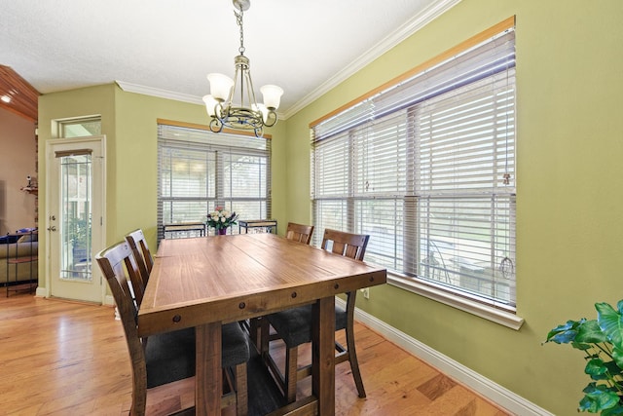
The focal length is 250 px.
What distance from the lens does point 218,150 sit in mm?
3748

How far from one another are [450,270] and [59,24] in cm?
362

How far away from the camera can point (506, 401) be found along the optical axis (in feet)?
4.91

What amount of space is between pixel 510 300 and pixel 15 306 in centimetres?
501

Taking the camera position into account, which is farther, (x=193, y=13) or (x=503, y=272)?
(x=193, y=13)

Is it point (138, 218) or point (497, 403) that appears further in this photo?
point (138, 218)

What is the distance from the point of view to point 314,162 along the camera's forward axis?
346cm

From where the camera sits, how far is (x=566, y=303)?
4.22ft

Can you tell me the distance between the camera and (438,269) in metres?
1.93

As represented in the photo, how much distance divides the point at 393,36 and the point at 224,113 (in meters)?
1.56

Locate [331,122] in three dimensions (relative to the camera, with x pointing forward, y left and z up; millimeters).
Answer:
(3090, -242, 1041)

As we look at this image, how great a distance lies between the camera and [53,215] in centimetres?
331

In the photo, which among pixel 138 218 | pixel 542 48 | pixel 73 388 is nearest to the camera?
pixel 542 48

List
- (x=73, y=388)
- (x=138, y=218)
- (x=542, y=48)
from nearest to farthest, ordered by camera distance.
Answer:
(x=542, y=48), (x=73, y=388), (x=138, y=218)

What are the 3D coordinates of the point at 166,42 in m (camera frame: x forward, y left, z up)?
(2.30, 1.31, 1.49)

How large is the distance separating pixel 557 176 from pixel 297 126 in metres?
3.12

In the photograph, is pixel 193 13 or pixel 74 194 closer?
pixel 193 13

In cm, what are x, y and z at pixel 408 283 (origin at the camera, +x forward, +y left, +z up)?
(207, -79, -61)

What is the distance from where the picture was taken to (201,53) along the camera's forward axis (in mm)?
2473

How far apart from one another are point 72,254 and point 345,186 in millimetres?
3673

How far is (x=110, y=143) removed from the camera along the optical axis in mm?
3109

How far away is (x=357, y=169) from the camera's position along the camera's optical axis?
2.72 meters

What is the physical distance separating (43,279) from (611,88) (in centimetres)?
560
